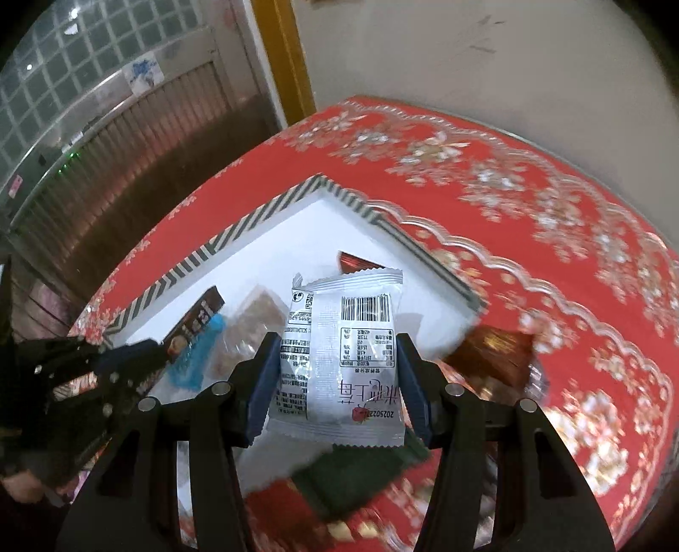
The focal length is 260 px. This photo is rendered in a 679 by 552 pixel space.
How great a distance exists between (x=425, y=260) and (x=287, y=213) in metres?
0.16

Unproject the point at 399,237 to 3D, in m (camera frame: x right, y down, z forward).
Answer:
(0.055, -0.035, 0.224)

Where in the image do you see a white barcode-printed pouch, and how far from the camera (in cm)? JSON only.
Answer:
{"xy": [352, 352], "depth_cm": 10.6}

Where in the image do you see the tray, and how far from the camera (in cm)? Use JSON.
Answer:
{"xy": [237, 229], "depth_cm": 25.9}

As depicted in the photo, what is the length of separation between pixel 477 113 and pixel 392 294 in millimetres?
484

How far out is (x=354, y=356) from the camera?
0.10 metres

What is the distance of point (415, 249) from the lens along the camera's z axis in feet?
0.70

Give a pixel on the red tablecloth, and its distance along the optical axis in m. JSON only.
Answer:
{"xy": [530, 204], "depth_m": 0.257}

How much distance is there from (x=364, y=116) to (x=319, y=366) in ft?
1.58

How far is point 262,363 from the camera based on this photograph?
91 millimetres

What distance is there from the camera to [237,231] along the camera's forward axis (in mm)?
261

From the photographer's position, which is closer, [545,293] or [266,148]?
[545,293]

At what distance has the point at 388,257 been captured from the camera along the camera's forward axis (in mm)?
242

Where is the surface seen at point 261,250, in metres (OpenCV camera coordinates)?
(-0.081, -0.029, 0.272)

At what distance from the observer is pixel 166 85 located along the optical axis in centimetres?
35.5

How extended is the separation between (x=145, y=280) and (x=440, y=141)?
1.599 ft

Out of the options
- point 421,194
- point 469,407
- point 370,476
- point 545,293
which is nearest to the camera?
point 469,407

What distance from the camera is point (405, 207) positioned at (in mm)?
280

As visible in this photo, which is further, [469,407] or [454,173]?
[454,173]

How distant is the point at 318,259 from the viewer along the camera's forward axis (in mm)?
254
